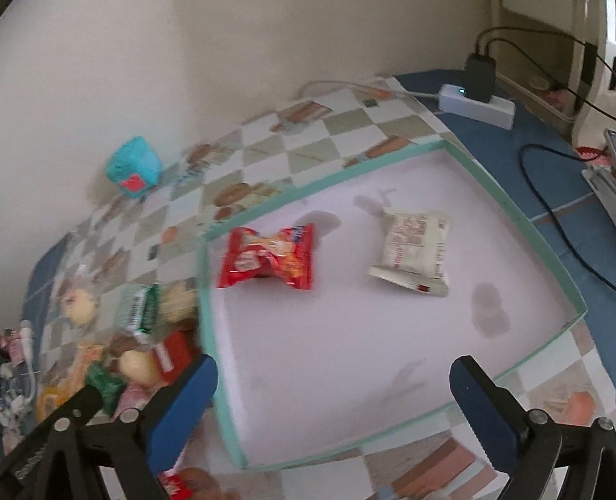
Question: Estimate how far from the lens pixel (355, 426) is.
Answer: 0.172 m.

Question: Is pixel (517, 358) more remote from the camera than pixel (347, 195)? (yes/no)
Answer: No.

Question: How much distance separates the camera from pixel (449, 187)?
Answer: 0.266 m.

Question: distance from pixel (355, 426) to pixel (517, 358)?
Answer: 0.136 m.

